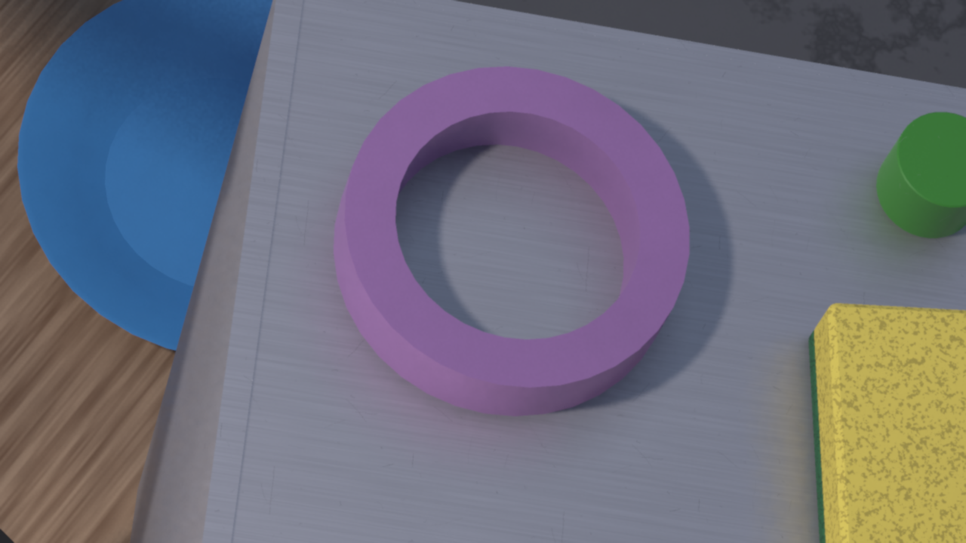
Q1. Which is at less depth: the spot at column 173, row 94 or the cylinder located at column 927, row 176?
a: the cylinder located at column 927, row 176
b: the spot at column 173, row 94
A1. a: the cylinder located at column 927, row 176

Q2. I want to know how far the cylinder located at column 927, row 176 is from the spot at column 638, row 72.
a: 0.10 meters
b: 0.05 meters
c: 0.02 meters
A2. a: 0.10 meters

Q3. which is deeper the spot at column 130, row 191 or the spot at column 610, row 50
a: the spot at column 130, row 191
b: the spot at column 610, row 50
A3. a: the spot at column 130, row 191

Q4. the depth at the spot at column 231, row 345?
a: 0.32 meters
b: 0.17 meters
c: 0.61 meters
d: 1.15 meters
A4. d: 1.15 meters

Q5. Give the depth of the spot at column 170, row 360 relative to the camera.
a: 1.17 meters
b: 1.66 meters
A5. b: 1.66 meters

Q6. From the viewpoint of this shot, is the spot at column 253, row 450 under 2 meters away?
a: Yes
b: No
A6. a: Yes

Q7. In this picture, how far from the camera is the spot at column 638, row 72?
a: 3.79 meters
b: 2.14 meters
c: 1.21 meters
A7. c: 1.21 meters

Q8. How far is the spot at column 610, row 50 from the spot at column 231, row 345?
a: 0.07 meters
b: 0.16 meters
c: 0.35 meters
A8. b: 0.16 meters

